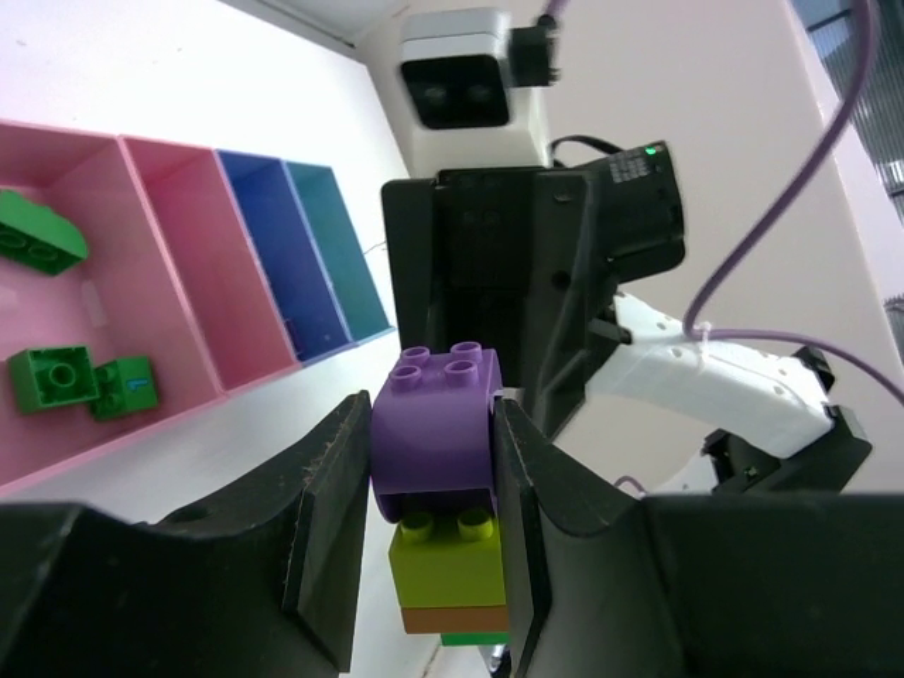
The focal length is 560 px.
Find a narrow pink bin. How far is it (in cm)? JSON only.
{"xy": [184, 177], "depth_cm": 39.3}
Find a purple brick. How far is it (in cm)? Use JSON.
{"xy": [434, 401], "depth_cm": 14.6}
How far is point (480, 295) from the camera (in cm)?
24.9
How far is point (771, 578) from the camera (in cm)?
3.0
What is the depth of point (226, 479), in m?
0.398
